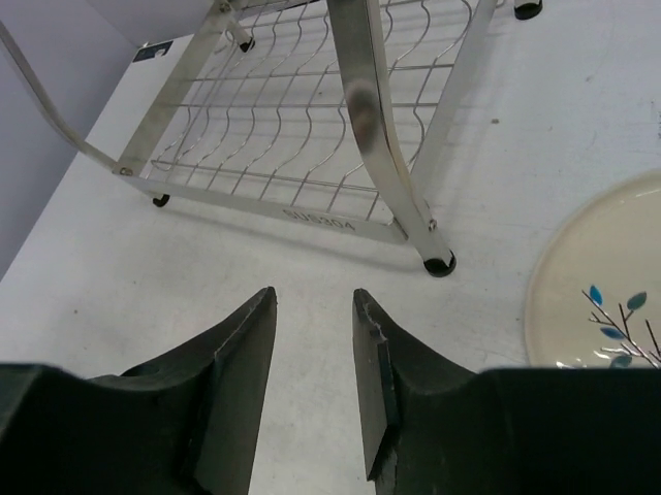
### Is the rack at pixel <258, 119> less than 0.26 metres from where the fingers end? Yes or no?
no

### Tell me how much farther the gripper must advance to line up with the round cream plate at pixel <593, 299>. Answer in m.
0.052 metres

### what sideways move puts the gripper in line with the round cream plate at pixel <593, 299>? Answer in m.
0.166 metres to the right

